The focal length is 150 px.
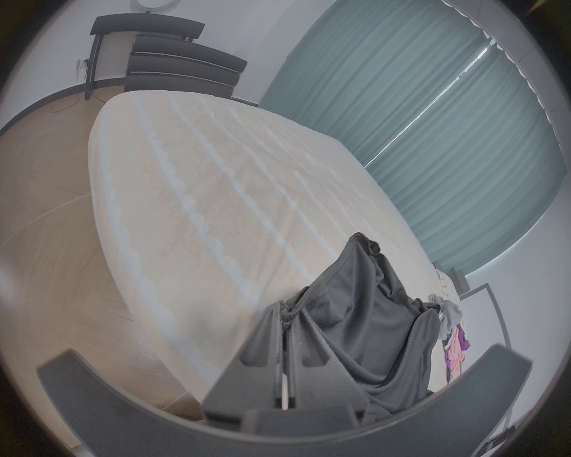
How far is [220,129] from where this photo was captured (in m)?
0.263

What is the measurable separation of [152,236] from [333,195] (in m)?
0.375

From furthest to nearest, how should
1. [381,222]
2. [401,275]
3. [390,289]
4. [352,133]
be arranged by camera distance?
[352,133] > [381,222] > [401,275] > [390,289]

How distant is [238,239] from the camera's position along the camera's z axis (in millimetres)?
168

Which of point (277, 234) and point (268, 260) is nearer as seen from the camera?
point (268, 260)

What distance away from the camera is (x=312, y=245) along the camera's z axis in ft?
0.762

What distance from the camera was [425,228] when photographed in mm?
1234

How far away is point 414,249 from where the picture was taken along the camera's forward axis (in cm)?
72.4

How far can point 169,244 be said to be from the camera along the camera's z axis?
0.403 feet

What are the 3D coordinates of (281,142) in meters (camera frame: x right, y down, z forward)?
(-0.010, -0.235, 0.389)

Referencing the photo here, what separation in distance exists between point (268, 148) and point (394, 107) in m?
1.579

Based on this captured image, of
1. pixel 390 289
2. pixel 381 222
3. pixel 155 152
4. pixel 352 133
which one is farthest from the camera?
pixel 352 133

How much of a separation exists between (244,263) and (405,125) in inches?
68.99

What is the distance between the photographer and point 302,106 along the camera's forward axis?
4.950 feet

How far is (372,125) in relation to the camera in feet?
3.958

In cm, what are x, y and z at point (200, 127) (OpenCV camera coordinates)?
(-15.6, -18.7, 23.3)

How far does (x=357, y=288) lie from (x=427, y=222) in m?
1.650

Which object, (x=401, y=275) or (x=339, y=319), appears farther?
(x=401, y=275)

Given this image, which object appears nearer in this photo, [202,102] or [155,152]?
[155,152]

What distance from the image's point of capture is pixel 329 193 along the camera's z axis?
37.0 cm

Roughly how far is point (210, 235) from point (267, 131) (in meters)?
0.363

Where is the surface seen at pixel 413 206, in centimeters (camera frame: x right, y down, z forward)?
(128.1, -21.8, 124.9)

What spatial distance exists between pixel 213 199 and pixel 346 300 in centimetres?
21.9
